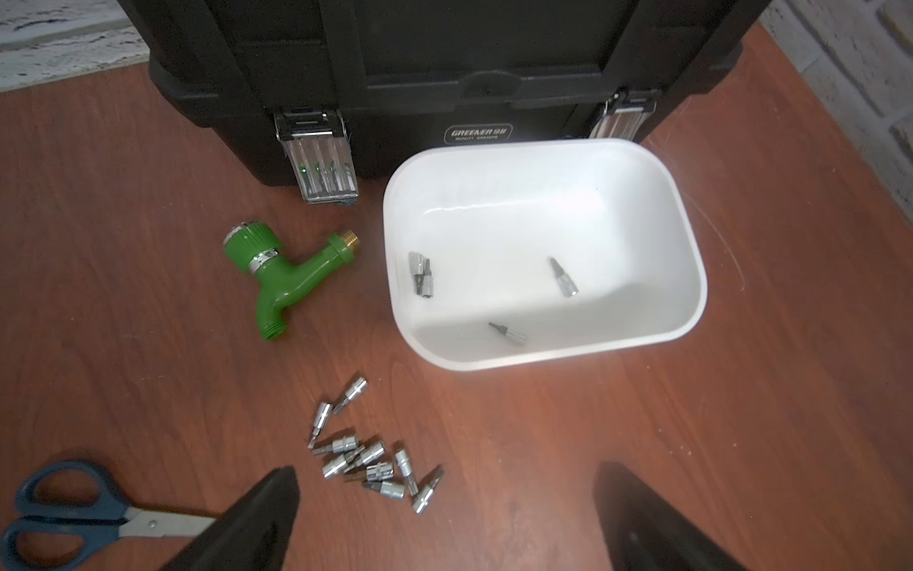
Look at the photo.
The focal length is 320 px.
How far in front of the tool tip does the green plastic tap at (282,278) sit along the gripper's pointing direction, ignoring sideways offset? Estimated 0.176 m.
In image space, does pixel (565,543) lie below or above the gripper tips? Pixel (565,543) appears below the gripper tips in the image.
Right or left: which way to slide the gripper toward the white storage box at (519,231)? right
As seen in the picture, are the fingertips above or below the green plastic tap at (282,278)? The fingertips appear below the green plastic tap at (282,278) in the picture.
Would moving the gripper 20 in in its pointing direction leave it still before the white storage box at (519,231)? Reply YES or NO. NO
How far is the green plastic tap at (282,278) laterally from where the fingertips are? Probably 0.137 m left.
